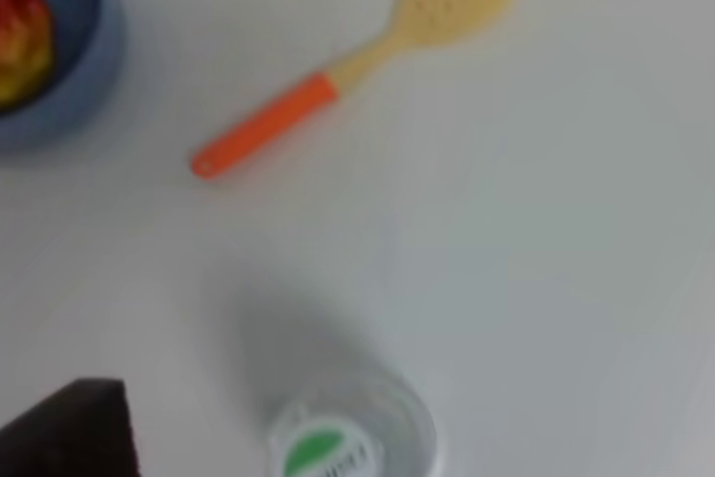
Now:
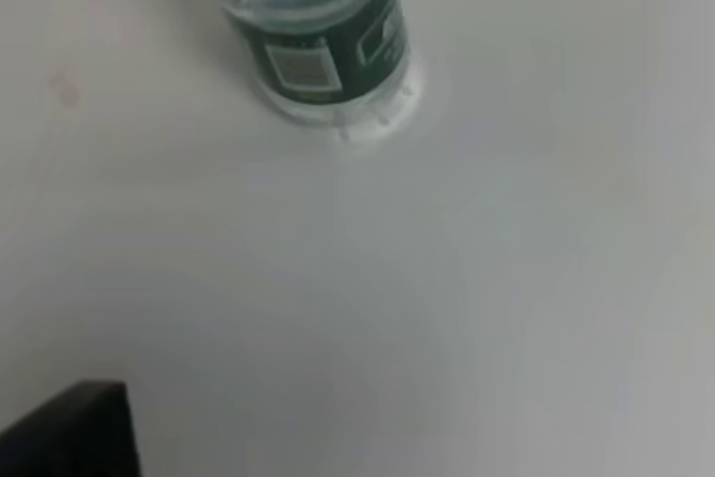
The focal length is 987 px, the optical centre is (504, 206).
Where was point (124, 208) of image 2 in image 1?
out of view
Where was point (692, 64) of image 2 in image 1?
[667, 461]
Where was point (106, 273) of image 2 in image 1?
out of view
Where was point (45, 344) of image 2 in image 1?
out of view
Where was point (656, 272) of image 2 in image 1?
out of view
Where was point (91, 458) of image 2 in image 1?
on the gripper
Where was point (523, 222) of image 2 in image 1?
out of view
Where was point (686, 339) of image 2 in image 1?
out of view
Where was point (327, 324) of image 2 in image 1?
out of view
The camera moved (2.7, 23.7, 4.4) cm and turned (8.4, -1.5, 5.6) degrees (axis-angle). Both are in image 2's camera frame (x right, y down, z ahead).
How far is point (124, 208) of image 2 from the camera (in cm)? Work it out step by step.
In image 1: out of view, so can't triangulate
Depth ~ 37.9 cm
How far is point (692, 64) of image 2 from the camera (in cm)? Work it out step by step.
In image 1: (667, 461)
Lens distortion: small
With the camera's turn undone = (667, 461) rotated by (-8.4, 1.5, -5.6) degrees = (735, 604)
Shift in y = 604 - 64 = 540 px
Pixels from centre = 604 - 206 = 398 px
Depth = (focal length * move down - pixels from centre * move ahead) / shift = (987 * 23.7 - 398 * 4.4) / 540 = (23391.9 - 1751.2) / 540 = 21640.7 / 540 = 40.1 cm
